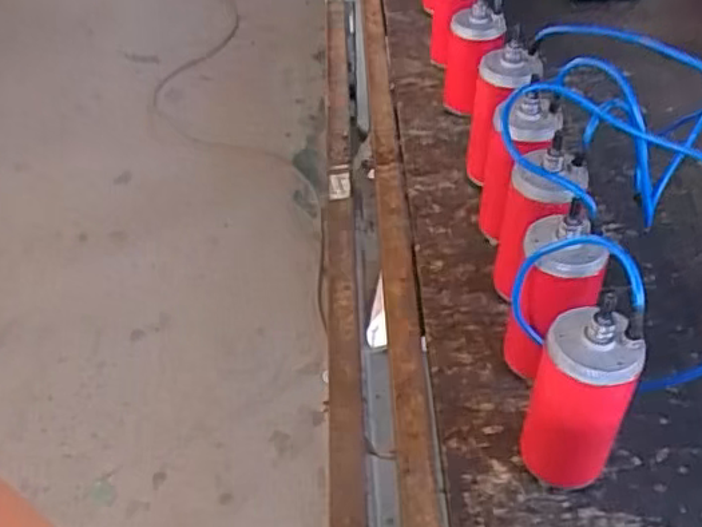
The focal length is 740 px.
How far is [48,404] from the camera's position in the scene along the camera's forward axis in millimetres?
1615

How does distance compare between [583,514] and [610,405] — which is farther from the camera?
[583,514]

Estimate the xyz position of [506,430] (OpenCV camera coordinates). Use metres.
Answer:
(0.151, 0.162, 0.725)

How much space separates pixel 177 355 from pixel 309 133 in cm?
84.0

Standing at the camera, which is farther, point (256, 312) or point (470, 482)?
point (256, 312)

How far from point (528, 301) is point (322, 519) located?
91.8 centimetres

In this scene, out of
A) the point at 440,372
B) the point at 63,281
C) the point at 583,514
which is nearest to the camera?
the point at 583,514

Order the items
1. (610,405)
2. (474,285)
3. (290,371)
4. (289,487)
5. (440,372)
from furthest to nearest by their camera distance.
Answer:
(290,371), (289,487), (474,285), (440,372), (610,405)

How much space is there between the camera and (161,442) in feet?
5.122

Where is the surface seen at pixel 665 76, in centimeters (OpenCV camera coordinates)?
(51.2, -30.4, 122.2)

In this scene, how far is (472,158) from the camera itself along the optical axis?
945 mm

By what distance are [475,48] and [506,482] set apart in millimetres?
591

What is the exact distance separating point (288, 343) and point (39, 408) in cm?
56.2

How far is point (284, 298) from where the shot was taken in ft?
6.130

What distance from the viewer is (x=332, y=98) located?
1.133m

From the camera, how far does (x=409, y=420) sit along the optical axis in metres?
0.732

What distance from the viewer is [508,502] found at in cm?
67.3

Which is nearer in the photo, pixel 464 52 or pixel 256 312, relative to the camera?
pixel 464 52

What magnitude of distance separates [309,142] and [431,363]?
4.938 ft

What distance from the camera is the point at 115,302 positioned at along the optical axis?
1.874m

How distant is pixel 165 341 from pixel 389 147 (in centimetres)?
94.2

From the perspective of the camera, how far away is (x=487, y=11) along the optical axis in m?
0.984

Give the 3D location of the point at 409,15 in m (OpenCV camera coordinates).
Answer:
(0.101, -0.426, 1.279)
